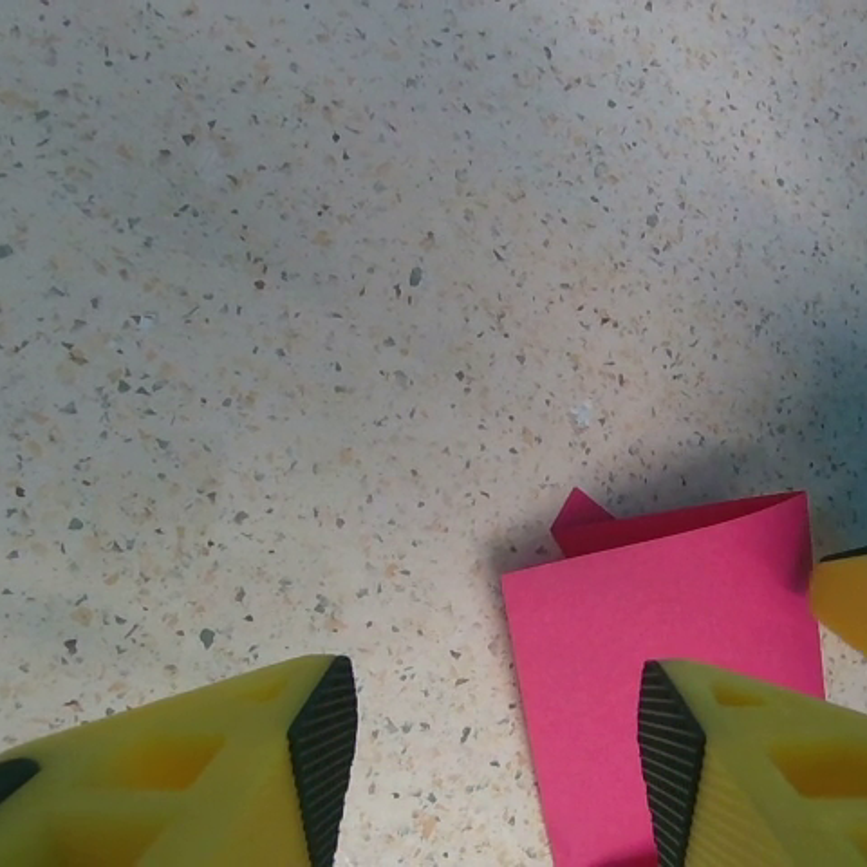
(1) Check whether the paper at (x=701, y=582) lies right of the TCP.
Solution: yes
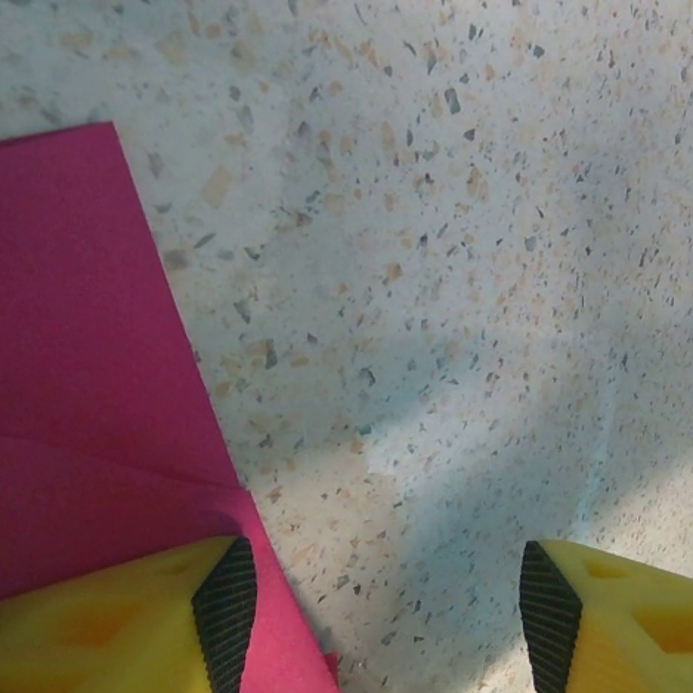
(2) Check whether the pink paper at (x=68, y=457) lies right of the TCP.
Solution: no
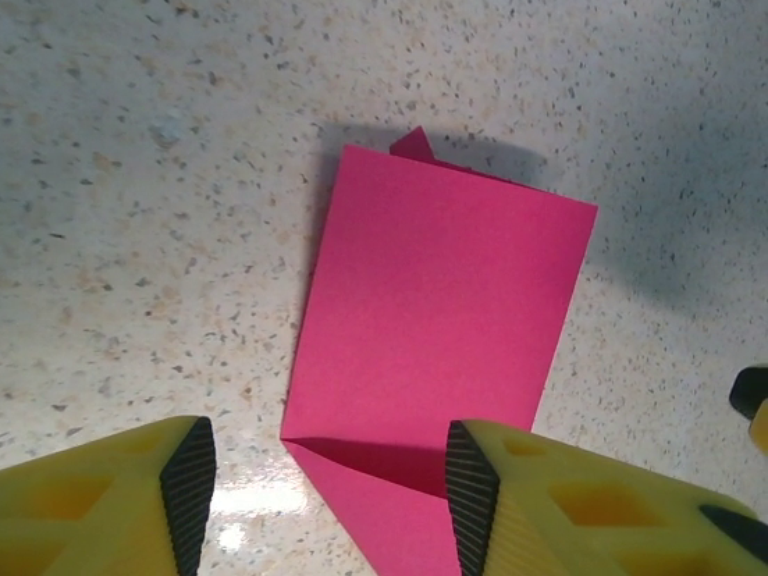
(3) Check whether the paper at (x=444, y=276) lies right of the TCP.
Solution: yes
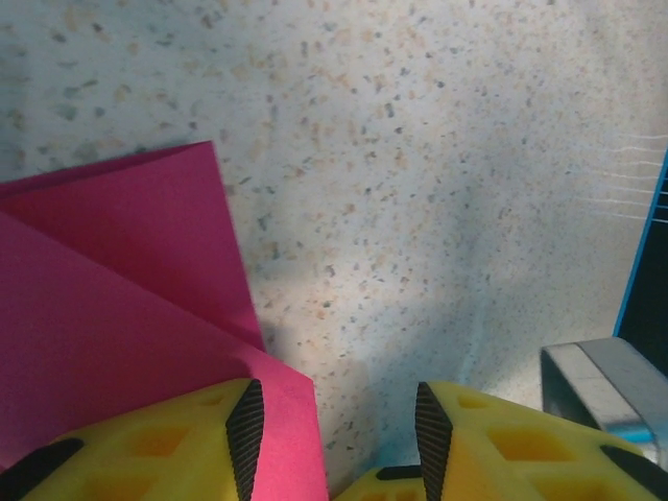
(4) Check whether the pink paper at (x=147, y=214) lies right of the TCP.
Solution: no
